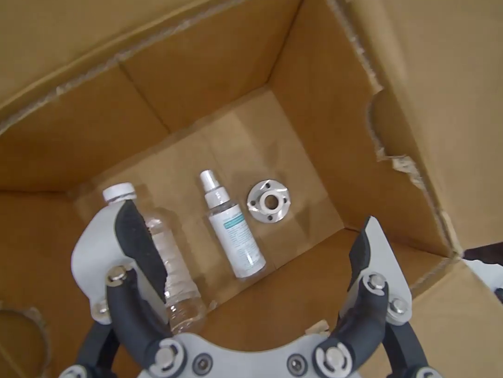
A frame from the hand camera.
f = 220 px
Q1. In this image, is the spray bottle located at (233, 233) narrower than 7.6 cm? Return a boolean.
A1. True

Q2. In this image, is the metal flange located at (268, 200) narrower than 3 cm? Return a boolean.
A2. False

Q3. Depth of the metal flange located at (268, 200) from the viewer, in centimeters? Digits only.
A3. 28.8

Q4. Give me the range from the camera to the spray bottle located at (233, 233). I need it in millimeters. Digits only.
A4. 250

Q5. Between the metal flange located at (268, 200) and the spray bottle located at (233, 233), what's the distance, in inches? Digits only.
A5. 2.7

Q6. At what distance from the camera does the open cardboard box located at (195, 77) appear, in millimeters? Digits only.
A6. 185

